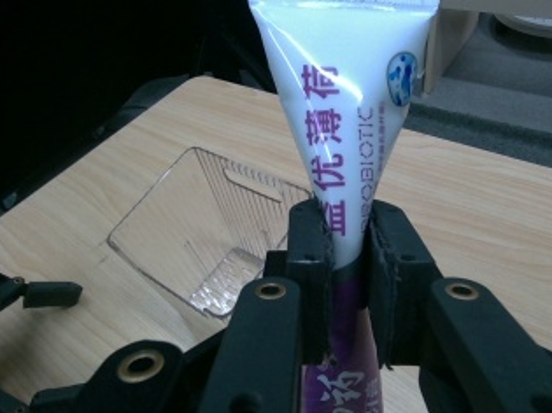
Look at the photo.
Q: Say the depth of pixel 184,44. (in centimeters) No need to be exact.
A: Close to 168 cm.
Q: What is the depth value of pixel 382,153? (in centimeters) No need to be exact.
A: Approximately 8 cm.
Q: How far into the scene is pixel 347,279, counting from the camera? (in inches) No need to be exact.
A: Roughly 4 in from the viewpoint.
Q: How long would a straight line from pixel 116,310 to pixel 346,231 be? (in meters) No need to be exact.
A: My estimate is 0.32 m.
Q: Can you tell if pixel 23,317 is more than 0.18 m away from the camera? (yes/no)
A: yes
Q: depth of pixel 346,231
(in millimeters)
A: Approximately 86 mm.
